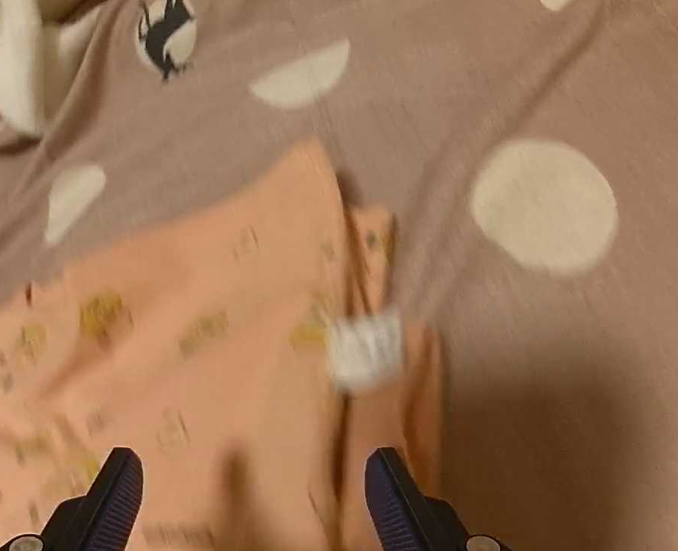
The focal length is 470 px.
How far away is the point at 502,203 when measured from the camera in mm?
186

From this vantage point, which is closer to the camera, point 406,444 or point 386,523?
point 386,523

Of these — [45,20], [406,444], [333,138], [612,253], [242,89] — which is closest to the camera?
[406,444]

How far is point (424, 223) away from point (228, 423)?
0.112m

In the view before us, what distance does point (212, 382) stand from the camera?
173 millimetres

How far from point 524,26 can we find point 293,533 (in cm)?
27.6

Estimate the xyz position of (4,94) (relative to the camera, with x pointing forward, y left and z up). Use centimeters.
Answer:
(34.1, 30.5, 18.9)

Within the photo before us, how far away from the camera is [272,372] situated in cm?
16.2

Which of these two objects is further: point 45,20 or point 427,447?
point 45,20

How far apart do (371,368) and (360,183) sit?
0.100 metres

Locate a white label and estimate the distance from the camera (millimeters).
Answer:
(364, 343), 149 millimeters

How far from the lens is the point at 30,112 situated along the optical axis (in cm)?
34.3

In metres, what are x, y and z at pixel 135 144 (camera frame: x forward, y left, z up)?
(0.301, 0.139, 0.097)

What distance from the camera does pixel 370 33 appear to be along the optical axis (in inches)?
10.09

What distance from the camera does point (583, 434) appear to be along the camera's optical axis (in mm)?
134

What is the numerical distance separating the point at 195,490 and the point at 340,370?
7.0 cm

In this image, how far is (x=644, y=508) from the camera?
0.373ft

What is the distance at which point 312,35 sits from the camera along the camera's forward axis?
272 millimetres
